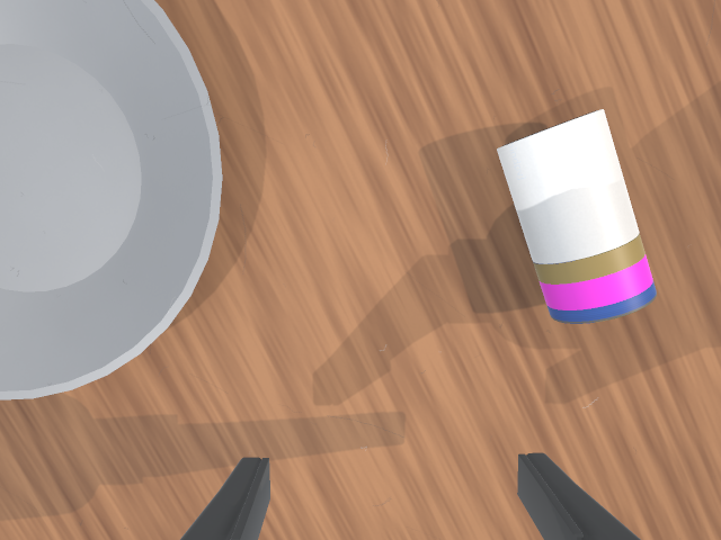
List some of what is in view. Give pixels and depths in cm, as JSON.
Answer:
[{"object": "plate", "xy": [97, 187], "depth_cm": 16.6}, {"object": "battery", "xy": [578, 221], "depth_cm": 14.1}]

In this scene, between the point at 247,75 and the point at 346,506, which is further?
the point at 346,506

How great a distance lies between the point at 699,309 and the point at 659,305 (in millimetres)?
15

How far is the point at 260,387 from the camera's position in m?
0.181

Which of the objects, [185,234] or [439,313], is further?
[439,313]

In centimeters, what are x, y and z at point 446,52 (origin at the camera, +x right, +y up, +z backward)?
(3.0, 7.6, -16.5)

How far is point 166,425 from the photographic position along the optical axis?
0.599 ft

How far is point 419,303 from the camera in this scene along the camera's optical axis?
0.579ft

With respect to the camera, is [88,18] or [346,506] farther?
[346,506]

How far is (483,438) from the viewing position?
0.184 m

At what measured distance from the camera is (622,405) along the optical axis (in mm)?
182

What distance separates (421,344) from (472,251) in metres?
0.040

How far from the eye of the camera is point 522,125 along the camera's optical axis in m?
0.168

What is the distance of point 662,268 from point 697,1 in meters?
0.092

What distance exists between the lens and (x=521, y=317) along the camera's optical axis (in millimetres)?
177

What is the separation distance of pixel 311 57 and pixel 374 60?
2.2cm

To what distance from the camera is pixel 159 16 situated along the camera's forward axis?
0.466 feet

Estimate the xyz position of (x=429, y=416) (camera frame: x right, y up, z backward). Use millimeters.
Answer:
(27, -56, -182)
